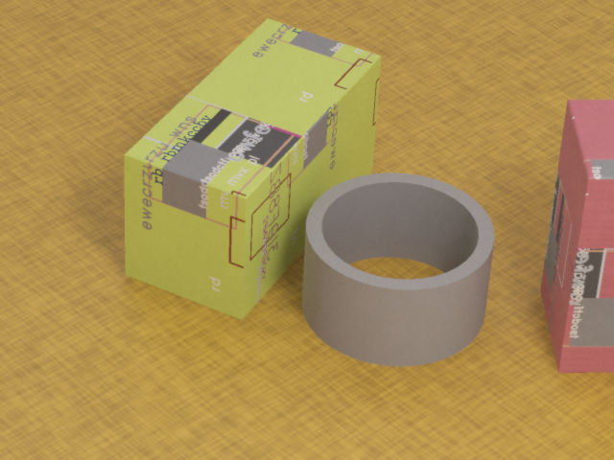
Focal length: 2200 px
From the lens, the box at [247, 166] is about 105.0 centimeters away.
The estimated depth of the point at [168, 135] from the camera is 106.7 centimeters.
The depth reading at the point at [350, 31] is 128.6 centimeters.
